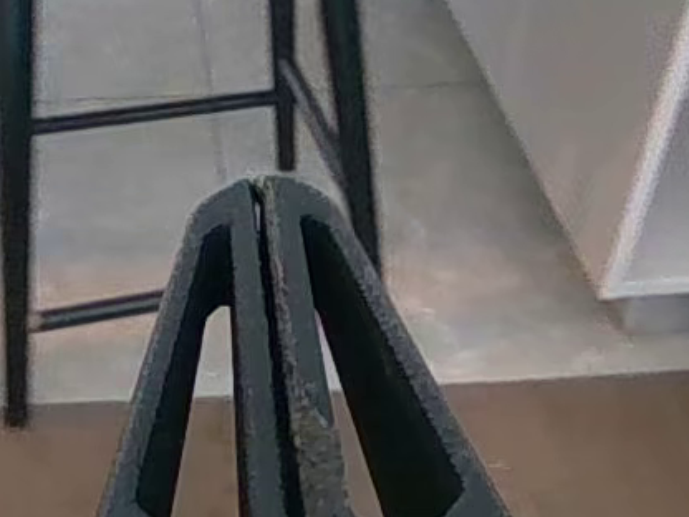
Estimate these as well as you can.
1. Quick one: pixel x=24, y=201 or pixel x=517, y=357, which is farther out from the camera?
pixel x=517, y=357
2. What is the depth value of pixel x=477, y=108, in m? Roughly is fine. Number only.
1.6
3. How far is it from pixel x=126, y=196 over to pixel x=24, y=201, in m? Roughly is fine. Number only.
0.5
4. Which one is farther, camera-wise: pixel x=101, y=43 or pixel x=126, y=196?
pixel x=101, y=43
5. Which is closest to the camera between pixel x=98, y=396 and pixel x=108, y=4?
pixel x=98, y=396
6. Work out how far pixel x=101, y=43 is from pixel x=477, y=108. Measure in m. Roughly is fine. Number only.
0.6
